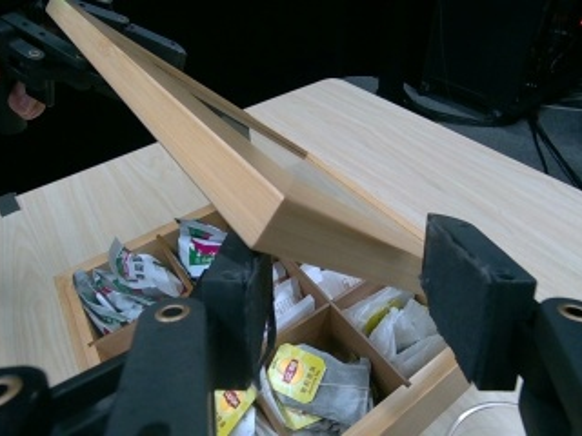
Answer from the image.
Prompt: How much distance separates the camera from the yellow-tagged teabag seen at x=293, y=376? A rough figure will do. Say it as you would aloud.
Response: two hundred forty millimetres

Prompt: Which is nearer in depth, the point at x=44, y=82 or the point at x=539, y=367?
Response: the point at x=539, y=367

Prompt: Seen from the camera, which is farther off, the point at x=410, y=320 or the point at x=435, y=386?
Response: the point at x=410, y=320

Prompt: What is the distance between the camera and the point at x=322, y=409? A rough figure will do. Say it as you would aloud.
Response: two hundred thirty millimetres

Prompt: In terms of distance from the camera, by what margin does the point at x=8, y=304 exceed the point at x=279, y=400? A rough figure will do. Say it as you would aloud.
Response: one hundred fifty-six millimetres

Prompt: how far between the yellow-tagged teabag seen at x=293, y=376 and the point at x=410, y=320
A rough figure will do. Say it as you would aloud.
Response: eighty-two millimetres

Prompt: distance from the point at x=44, y=82 to the point at x=279, y=400? A rough figure will do. Say it as you would aloud.
Response: two hundred thirty millimetres

